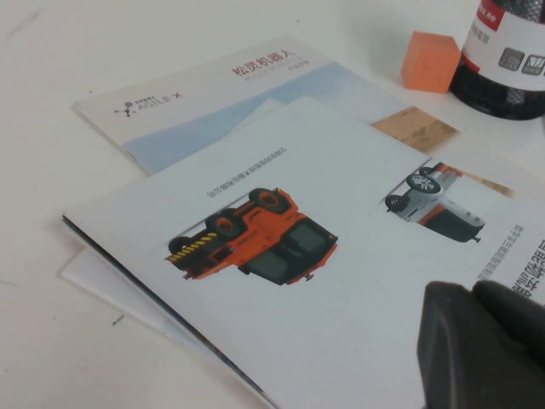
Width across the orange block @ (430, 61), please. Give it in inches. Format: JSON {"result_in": 1.8}
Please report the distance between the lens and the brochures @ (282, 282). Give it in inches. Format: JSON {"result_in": 10.7}
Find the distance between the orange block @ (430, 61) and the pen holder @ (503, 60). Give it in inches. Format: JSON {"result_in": 2.2}
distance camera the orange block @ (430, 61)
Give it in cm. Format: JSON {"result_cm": 42.8}
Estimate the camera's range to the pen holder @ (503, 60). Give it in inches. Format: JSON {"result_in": 15.5}
